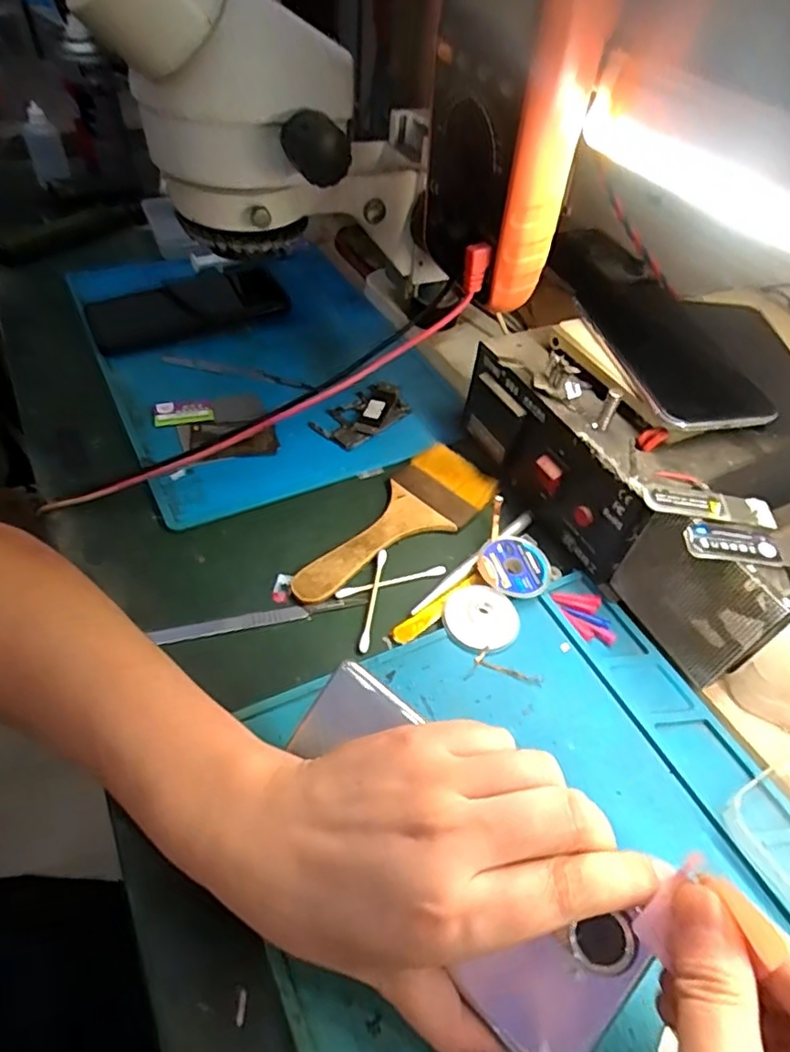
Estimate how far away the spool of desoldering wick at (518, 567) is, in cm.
37.7
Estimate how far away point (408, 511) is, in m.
0.39
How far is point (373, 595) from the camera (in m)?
0.36
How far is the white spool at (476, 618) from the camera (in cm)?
35.2
